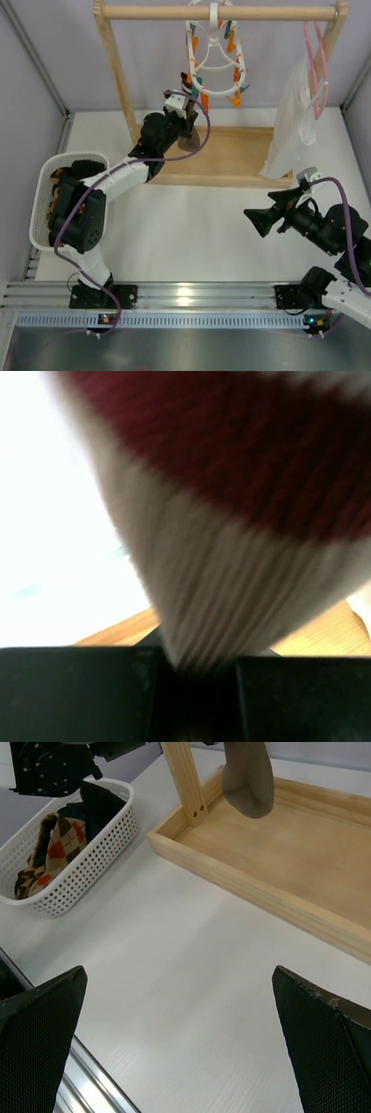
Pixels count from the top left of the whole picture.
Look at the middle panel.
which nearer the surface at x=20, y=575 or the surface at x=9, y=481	The surface at x=9, y=481.
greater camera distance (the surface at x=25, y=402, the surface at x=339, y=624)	The surface at x=339, y=624.
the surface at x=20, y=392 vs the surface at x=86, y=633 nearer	The surface at x=20, y=392.
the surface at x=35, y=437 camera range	0.336 m.
